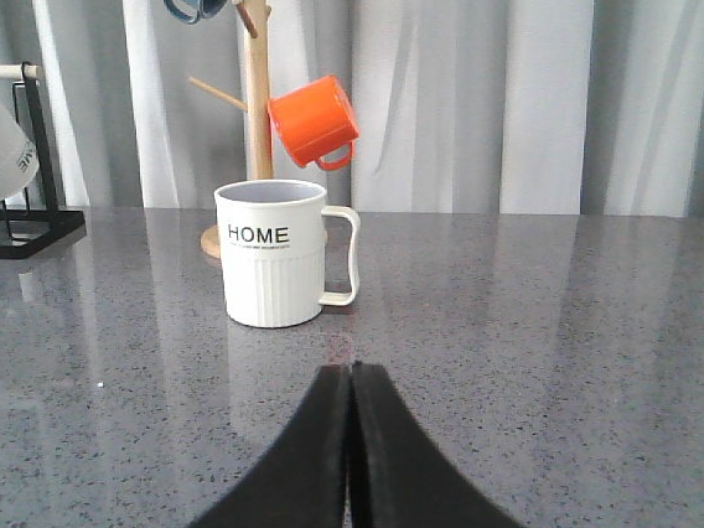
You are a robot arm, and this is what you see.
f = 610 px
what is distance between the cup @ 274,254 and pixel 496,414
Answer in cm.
Roughly 18 centimetres in a straight line.

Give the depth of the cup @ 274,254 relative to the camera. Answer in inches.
It's roughly 17 inches from the lens.

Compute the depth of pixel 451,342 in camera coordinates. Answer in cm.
Looks like 43 centimetres.

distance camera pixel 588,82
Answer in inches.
Somewhere near 27 inches.

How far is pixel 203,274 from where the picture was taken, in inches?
Somewhere near 22 inches.

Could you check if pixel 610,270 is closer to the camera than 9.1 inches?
no

